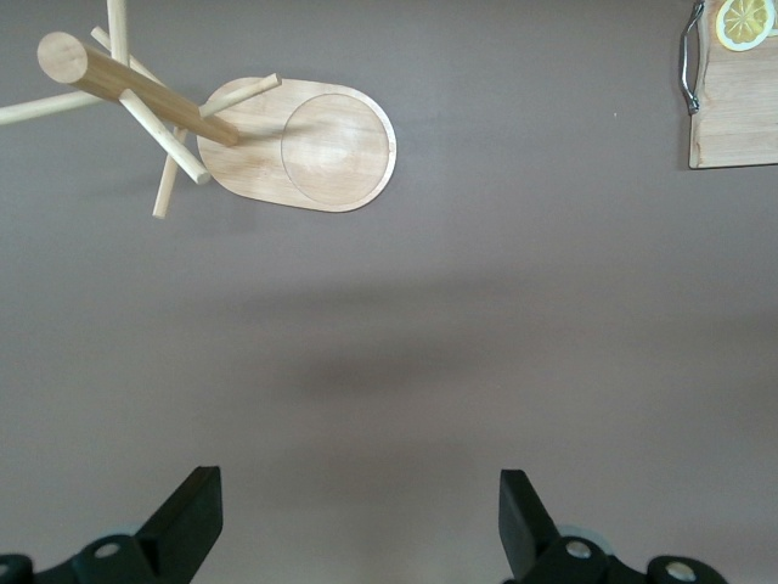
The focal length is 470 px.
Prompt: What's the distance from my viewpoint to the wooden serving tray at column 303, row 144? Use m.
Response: 0.518

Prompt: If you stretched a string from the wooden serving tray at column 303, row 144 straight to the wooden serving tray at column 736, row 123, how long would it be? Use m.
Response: 0.485

